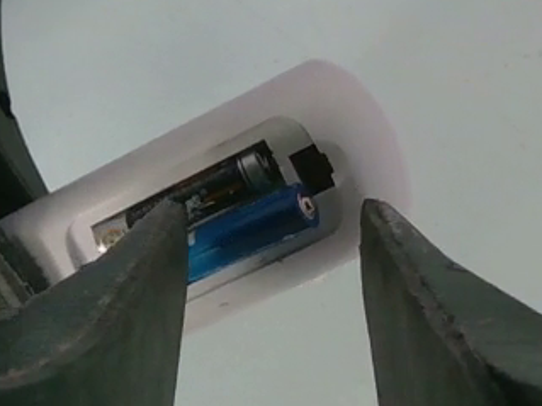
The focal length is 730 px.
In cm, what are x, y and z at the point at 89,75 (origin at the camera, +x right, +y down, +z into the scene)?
(-13.2, -9.3, 52.6)

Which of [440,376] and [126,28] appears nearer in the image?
[440,376]

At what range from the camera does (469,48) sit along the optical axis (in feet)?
1.680

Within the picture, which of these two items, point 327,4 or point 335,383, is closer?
point 335,383

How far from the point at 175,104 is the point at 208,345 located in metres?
0.167

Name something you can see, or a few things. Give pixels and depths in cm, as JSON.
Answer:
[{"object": "blue battery", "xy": [250, 228], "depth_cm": 15.9}]

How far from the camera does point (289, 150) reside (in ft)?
0.525

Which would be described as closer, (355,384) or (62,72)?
(355,384)

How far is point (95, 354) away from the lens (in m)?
0.076

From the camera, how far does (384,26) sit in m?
0.519

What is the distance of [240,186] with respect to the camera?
0.161 metres

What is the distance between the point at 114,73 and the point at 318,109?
39.2cm

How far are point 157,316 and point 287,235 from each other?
2.20 inches

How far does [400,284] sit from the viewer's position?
0.099 meters

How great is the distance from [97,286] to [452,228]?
1.376ft

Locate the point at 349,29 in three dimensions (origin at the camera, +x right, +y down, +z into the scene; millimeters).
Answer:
(57, -126, 520)

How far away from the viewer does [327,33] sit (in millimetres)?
520

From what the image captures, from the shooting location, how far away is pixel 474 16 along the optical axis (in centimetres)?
51.6
